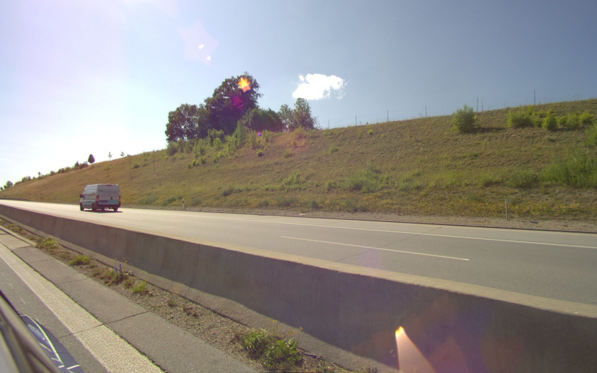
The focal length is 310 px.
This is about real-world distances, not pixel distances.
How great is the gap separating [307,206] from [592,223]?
15.5m

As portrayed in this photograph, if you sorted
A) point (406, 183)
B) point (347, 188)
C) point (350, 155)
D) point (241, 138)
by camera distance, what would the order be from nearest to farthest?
point (406, 183), point (347, 188), point (350, 155), point (241, 138)

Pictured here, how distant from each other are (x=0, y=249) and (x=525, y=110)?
3596 centimetres

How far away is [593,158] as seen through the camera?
52.3 ft

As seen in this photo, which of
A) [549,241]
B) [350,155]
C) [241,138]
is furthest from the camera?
[241,138]

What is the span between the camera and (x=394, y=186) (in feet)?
70.7

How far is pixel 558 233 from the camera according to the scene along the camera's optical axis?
10679 mm

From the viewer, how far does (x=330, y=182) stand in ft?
84.4

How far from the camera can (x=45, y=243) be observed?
29.0 feet

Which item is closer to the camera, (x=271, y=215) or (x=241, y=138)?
(x=271, y=215)

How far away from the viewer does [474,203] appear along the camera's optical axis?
16563mm

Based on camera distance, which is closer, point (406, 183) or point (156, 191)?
point (406, 183)

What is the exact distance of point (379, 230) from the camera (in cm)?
1246

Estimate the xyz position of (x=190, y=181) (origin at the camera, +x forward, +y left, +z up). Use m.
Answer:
(45.07, 14.99, 0.48)

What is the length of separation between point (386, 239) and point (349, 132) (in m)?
33.2

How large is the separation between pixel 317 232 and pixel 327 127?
3512cm

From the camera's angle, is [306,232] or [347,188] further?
[347,188]

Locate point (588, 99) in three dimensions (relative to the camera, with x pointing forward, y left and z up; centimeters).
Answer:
(2543, -2415, 681)

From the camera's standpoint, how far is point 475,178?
18.8m

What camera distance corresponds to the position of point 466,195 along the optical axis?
57.9 ft

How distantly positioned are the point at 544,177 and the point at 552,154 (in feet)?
10.6

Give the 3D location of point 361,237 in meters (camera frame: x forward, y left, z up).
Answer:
(10.59, -2.32, -1.72)

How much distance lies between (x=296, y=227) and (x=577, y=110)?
83.1 ft
